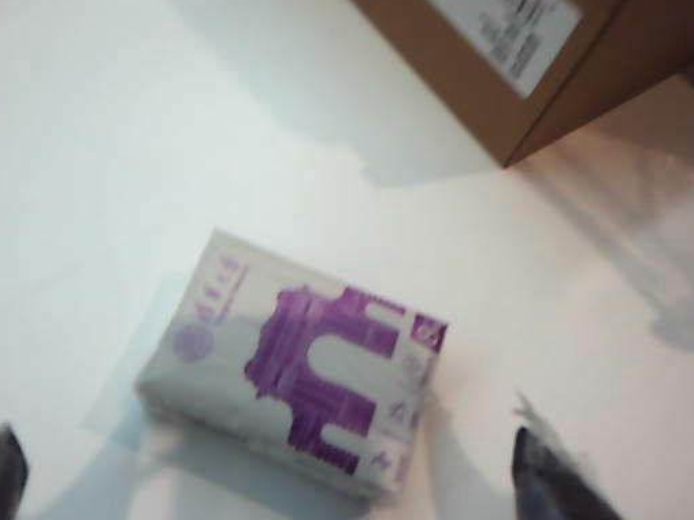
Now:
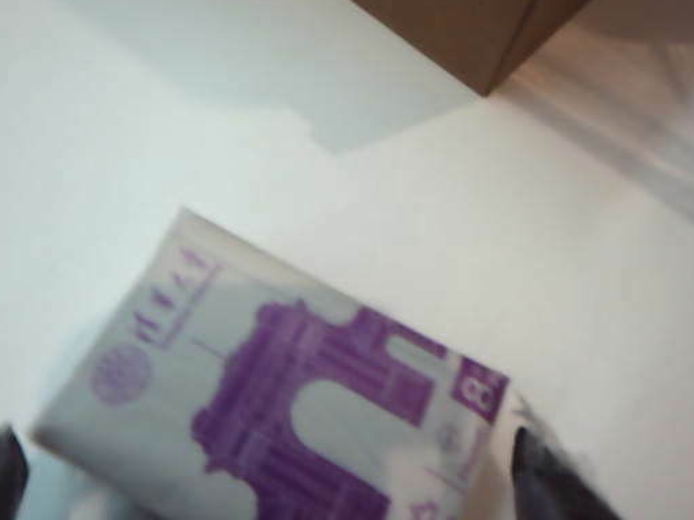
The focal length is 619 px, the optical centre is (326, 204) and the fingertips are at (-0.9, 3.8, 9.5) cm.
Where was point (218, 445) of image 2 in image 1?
[263, 381]
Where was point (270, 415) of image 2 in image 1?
[294, 359]
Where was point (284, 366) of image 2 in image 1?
[299, 328]
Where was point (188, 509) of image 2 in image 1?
[246, 423]
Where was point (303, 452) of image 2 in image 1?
[318, 380]
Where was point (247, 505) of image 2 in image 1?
[285, 415]
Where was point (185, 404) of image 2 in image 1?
[238, 358]
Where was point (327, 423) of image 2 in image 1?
[332, 361]
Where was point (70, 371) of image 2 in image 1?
[155, 343]
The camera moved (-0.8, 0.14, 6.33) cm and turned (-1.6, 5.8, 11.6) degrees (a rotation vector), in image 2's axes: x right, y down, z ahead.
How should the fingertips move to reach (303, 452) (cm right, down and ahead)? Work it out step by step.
Match in image 1: (318, 380)
Lens distortion: small
Corrected for the turn = (318, 380) rotated by (1.6, -5.8, -11.6) degrees = (290, 366)
Parallax in y = 366 − 452 = -86 px
Pixels from centre = 366 − 204 = 162 px
Depth = (focal length × move down − pixels from centre × move ahead) / parallax = (619 × 0.14 − 162 × 6.33) / (-86) = (86.66 − 1025.46) / (-86) = -938.8 / (-86) = 10.9 cm
Right of the camera = (x − centre x) × depth / focal length = (303 − 326) × 10.9 / 619 = -0.4 cm
Down from the camera = (y − centre y) × depth / focal length = (452 − 204) × 10.9 / 619 = 4.4 cm
From the fingertips = (right, down, depth) − fingertips = (-0.4, 4.4, 10.9) − (-0.9, 3.8, 9.5) = (0.5, 0.6, 1.4) cm
Between the fingers? maybe
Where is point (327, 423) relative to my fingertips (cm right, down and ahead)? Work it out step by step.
Match in image 1: (332, 361)
Lens distortion: small
Corrected for the turn = (332, 361) rotated by (1.6, -5.8, -11.6) degrees = (299, 345)
Parallax in y = 345 − 423 = -78 px
Pixels from centre = 345 − 204 = 141 px
Depth = (focal length × move down − pixels from centre × move ahead) / parallax = (619 × 0.14 − 141 × 6.33) / (-78) = (86.66 − 892.53) / (-78) = -805.87 / (-78) = 10.3 cm
Right of the camera = (x − centre x) × depth / focal length = (327 − 326) × 10.3 / 619 = 0.0 cm
Down from the camera = (y − centre y) × depth / focal length = (423 − 204) × 10.3 / 619 = 3.6 cm
From the fingertips = (right, down, depth) − fingertips = (0.0, 3.6, 10.3) − (-0.9, 3.8, 9.5) = (0.9, -0.2, 0.8) cm
Between the fingers? maybe
